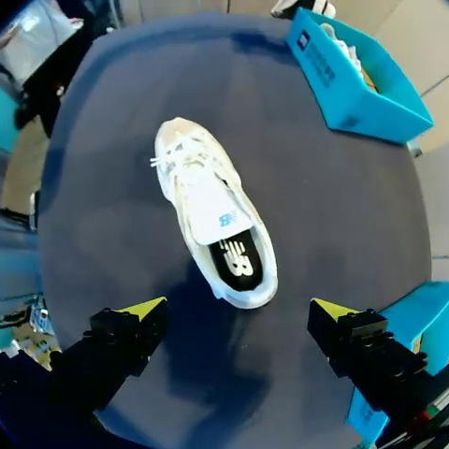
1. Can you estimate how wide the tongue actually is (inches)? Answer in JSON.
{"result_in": 2.0}
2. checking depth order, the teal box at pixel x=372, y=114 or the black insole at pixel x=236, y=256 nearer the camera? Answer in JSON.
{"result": "black insole"}
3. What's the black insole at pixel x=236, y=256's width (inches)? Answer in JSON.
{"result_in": 1.9}
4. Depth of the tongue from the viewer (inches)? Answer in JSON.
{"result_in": 7.9}
